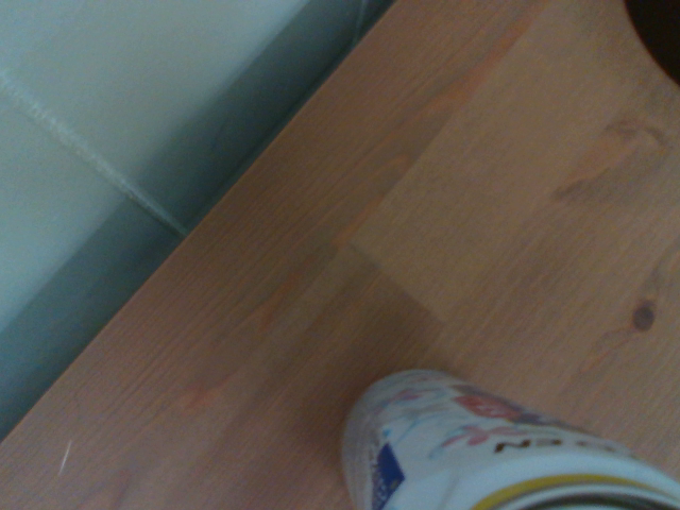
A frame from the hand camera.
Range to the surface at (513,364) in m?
0.233 m.
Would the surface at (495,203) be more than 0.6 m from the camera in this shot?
No.
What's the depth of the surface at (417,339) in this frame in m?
0.231 m.
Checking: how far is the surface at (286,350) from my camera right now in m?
0.226 m.
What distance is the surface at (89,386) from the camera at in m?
0.218 m.
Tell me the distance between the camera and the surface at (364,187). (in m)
0.235 m.
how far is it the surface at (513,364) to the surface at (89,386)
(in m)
0.147 m.
